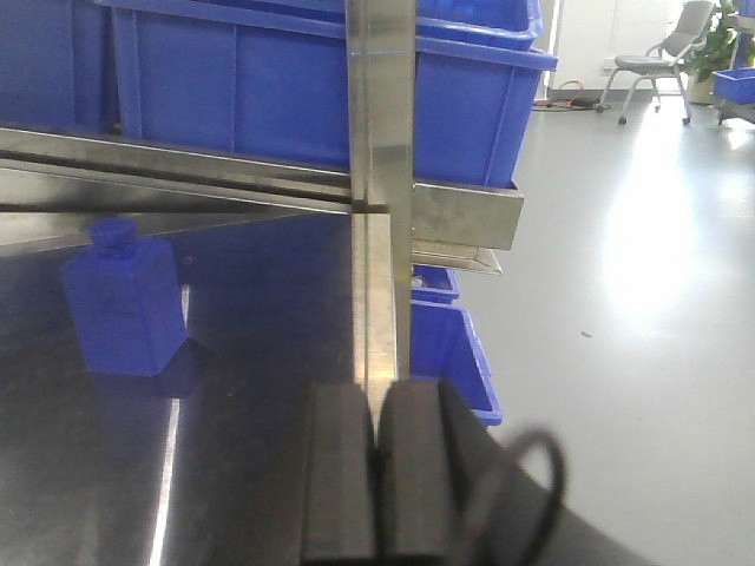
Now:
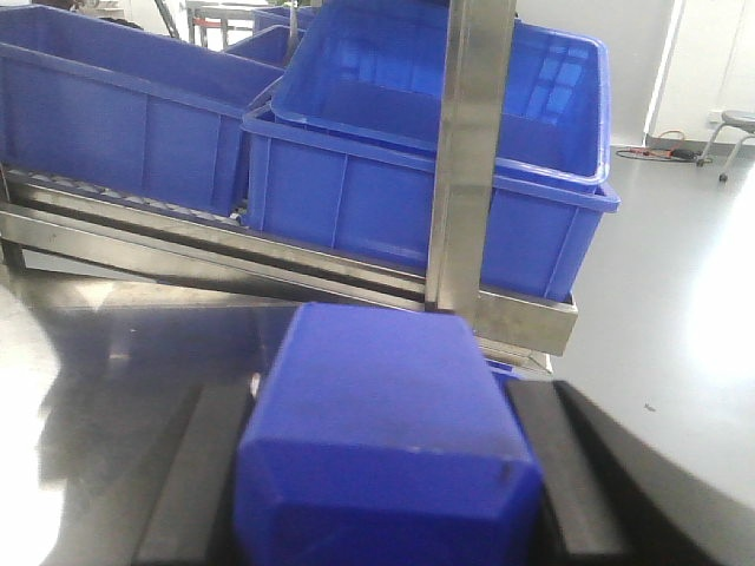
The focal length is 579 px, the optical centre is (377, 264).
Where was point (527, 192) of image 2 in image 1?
[457, 54]
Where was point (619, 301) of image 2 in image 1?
[543, 240]
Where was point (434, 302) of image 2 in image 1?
[363, 199]
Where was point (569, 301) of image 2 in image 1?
[512, 187]
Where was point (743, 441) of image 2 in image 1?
[678, 354]
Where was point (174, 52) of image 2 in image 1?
out of view
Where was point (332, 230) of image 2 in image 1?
[229, 130]
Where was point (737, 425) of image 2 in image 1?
[670, 339]
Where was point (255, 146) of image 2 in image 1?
[117, 26]
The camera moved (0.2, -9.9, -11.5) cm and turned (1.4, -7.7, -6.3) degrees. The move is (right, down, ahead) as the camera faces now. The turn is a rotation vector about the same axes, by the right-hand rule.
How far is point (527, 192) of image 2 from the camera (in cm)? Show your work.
Same point in image 1: (457, 54)
Lens distortion: small
With the camera's turn undone = (457, 54) rotated by (-1.4, 7.7, 6.3) degrees = (560, 78)
Disparity in y = 78 − 192 = -114 px
Pixels from centre = 78 − 264 = -186 px
Depth = (focal length × move down − pixels from centre × move ahead) ÷ disparity = (579 × (-9.9) − (-186) × (-11.5)) ÷ (-114) = (-5732.1 − 2139) ÷ (-114) = -7871.1 ÷ (-114) = 69.0 cm
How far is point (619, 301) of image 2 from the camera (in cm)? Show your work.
Same point in image 1: (543, 240)
Lens distortion: small
With the camera's turn undone = (543, 240) rotated by (-1.4, 7.7, 6.3) degrees = (632, 277)
Disparity in y = 277 − 301 = -24 px
Pixels from centre = 277 − 264 = 13 px
Depth = (focal length × move down − pixels from centre × move ahead) ÷ disparity = (579 × (-9.9) − 13 × (-11.5)) ÷ (-24) = (-5732.1 − (-149.5)) ÷ (-24) = -5582.6 ÷ (-24) = 232.6 cm
